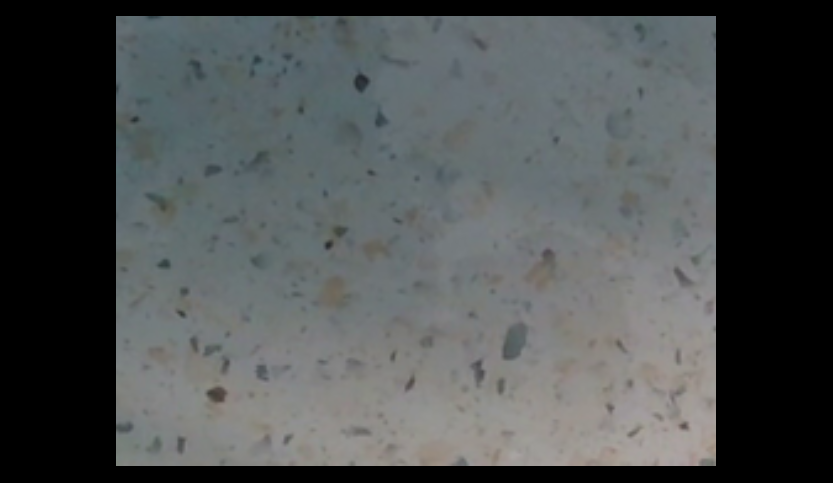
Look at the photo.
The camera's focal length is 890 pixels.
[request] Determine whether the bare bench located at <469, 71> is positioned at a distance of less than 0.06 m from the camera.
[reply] no
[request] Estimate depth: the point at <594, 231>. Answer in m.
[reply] 0.124 m
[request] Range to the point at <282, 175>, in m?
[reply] 0.117 m
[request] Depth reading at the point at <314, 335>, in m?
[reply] 0.120 m
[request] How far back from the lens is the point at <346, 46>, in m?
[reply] 0.115 m
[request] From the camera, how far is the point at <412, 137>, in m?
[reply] 0.118 m
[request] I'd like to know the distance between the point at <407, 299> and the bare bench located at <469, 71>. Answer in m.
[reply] 0.032 m
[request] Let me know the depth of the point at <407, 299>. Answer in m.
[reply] 0.122 m
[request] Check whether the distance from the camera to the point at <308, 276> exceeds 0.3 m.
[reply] no
